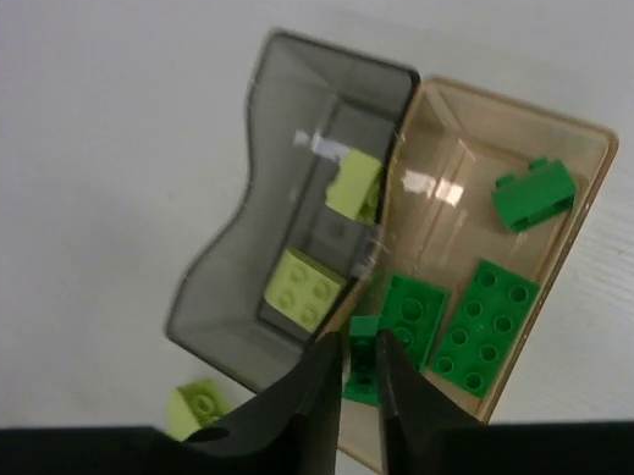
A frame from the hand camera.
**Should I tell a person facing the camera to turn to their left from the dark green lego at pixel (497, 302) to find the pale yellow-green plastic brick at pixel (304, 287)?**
No

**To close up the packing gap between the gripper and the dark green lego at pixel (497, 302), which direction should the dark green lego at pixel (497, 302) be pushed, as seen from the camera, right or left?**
Left

